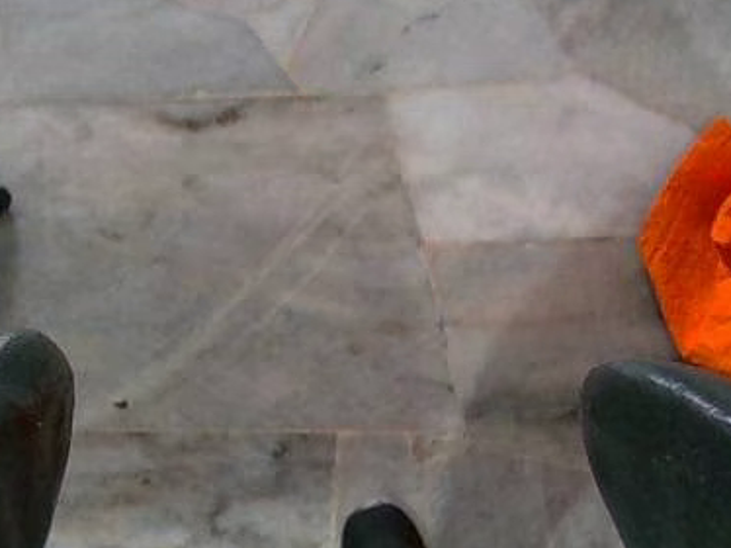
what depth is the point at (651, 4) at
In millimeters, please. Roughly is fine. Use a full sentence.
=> The estimated depth of the point at (651, 4) from the camera is 791 millimetres.
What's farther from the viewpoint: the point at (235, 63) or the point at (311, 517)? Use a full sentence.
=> Of the point at (235, 63) and the point at (311, 517), the more remote from the camera is the point at (235, 63).
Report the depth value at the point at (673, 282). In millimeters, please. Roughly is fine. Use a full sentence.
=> The camera is separated from the point at (673, 282) by 697 millimetres.
